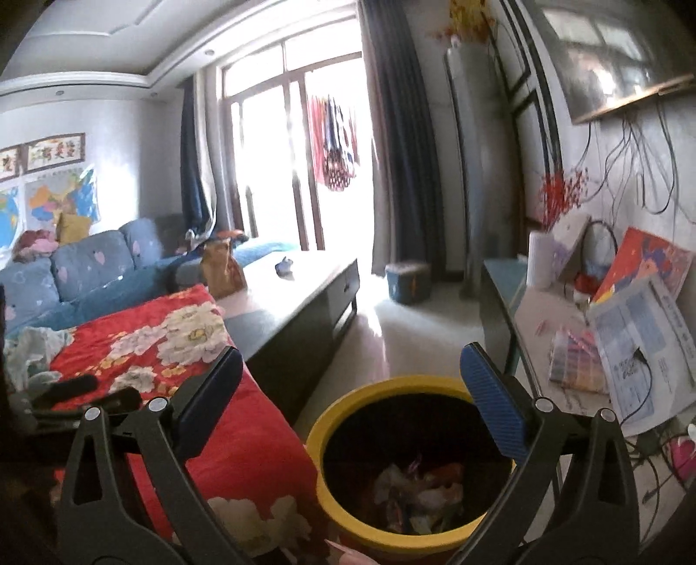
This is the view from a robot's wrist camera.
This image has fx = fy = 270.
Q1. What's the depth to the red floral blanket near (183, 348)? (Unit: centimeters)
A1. About 41.0 centimeters.

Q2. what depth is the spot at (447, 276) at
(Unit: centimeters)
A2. About 209.8 centimeters.

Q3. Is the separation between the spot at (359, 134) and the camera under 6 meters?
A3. Yes.

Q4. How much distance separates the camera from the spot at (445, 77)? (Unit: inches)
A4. About 61.8 inches.

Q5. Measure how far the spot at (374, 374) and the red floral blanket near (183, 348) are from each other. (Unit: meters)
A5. About 0.950 meters.

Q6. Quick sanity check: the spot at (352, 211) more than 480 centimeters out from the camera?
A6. No.

